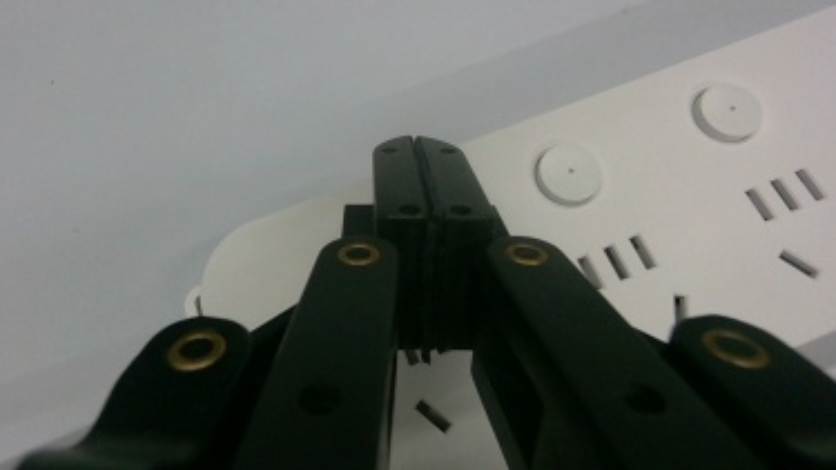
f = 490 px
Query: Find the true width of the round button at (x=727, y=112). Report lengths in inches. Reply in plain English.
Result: Roughly 0.6 inches.
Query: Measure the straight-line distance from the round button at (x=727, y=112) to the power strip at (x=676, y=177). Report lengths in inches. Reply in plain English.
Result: Around 0.8 inches, point to point.
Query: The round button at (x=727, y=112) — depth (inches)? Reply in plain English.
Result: Around 4.5 inches.
